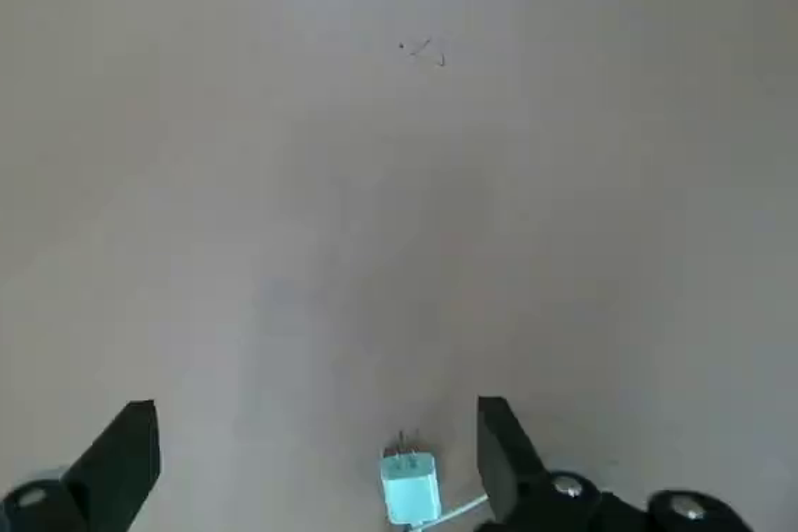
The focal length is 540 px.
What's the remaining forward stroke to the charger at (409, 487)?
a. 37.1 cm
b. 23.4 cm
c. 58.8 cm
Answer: b
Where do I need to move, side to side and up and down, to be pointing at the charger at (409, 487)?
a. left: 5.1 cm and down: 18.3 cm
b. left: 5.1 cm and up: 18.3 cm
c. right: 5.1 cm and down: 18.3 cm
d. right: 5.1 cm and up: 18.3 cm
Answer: c
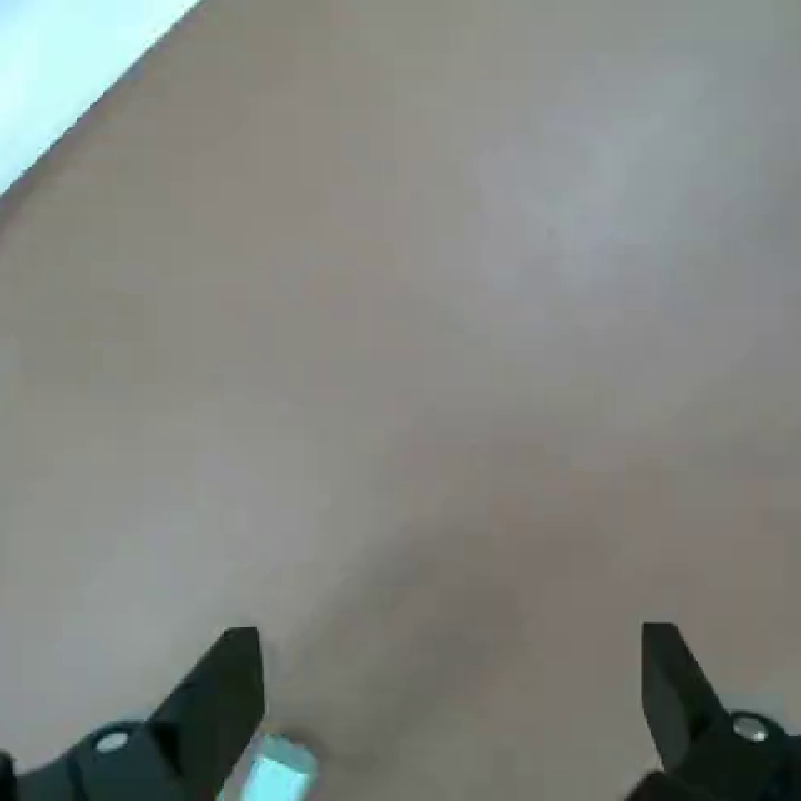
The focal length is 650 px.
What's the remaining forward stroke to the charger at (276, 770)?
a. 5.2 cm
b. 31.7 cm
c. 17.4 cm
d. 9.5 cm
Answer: b
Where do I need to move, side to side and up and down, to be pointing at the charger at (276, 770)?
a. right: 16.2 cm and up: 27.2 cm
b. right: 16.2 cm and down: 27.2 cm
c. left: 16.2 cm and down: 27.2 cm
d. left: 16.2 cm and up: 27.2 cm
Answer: c
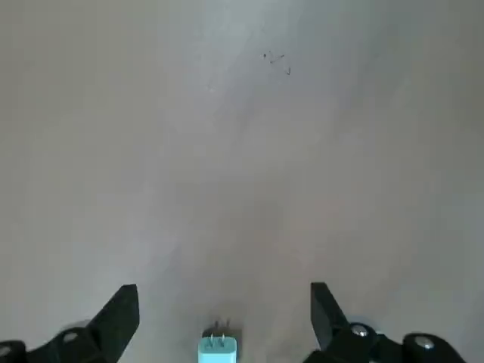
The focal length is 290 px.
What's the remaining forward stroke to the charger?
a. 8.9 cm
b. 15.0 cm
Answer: b
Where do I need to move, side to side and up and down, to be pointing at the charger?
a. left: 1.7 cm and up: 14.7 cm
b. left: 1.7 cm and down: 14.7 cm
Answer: b
